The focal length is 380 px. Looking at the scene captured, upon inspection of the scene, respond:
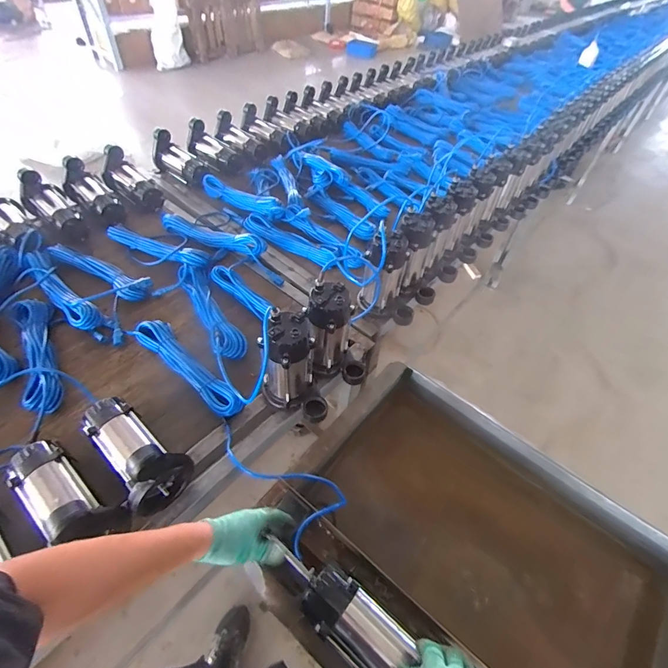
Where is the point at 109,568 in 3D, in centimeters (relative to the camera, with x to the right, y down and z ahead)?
(-25.7, 26.8, 43.1)

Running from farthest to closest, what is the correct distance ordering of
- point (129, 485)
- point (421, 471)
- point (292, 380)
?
1. point (421, 471)
2. point (292, 380)
3. point (129, 485)

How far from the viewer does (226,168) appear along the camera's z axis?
142.8 centimetres

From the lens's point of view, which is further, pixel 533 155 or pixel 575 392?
pixel 575 392

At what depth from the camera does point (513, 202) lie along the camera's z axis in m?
1.42

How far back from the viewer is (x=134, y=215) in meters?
1.21

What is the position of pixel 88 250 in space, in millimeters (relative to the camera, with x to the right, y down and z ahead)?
(-747, -255, 1149)

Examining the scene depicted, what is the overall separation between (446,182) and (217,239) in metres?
0.74

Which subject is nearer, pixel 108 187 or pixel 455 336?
pixel 108 187

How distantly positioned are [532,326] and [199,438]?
199.9 cm

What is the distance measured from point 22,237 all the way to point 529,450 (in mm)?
1369

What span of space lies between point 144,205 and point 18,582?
112.8 cm

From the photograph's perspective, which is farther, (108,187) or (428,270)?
(108,187)

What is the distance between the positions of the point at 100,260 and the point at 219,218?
0.39 meters

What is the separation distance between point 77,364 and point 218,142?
1008 millimetres

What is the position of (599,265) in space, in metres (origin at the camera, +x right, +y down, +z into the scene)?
(1.640, -0.426, 2.325)

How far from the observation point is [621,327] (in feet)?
7.00

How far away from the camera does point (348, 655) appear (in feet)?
1.73

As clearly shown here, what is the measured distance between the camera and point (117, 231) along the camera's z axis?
1.13 meters

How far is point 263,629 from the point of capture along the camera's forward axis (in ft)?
3.96

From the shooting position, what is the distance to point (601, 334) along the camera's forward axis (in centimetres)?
212.2

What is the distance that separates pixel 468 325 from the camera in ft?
7.00

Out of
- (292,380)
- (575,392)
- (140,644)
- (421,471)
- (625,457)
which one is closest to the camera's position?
(292,380)
